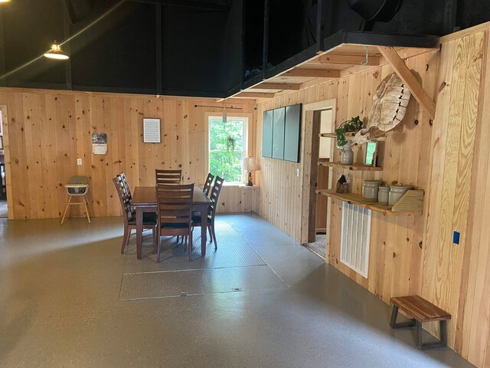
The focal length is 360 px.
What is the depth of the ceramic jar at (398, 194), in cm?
293.6
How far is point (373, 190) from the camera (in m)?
3.244
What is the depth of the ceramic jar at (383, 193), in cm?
311.9
